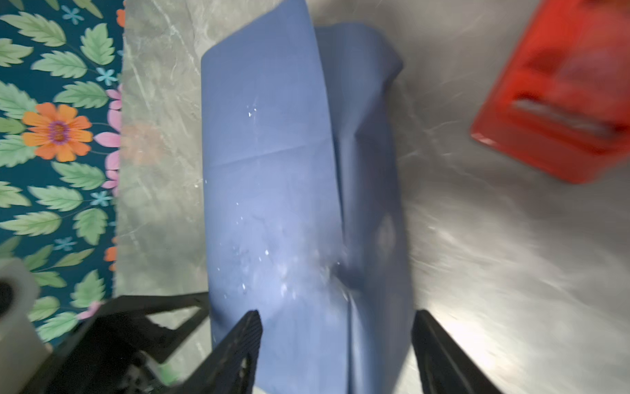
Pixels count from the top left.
Query: Quick one: depth of pixel (x=535, y=366)? [cm]
Result: 12.6 centimeters
Query: depth from camera for pixel (x=507, y=95)
[cm]
Result: 8.0 centimeters
Query: I'd like the distance from the camera to pixel (x=371, y=344). [cm]
Result: 11.0 centimeters
